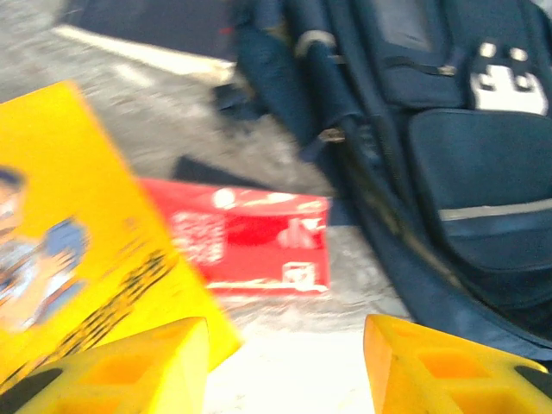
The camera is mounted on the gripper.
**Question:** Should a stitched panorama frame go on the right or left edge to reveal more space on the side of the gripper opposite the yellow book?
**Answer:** right

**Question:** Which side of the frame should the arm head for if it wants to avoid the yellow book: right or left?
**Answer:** right

